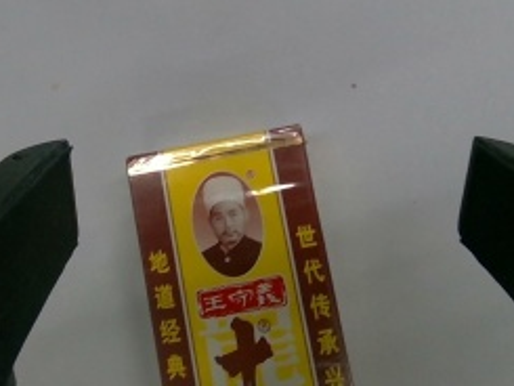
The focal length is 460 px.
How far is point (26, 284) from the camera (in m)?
0.077
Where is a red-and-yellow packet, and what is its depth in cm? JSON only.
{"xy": [246, 324], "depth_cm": 14.0}
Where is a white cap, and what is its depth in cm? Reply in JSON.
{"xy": [221, 189], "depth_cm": 14.6}
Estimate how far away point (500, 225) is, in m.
0.086
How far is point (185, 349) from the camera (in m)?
0.140
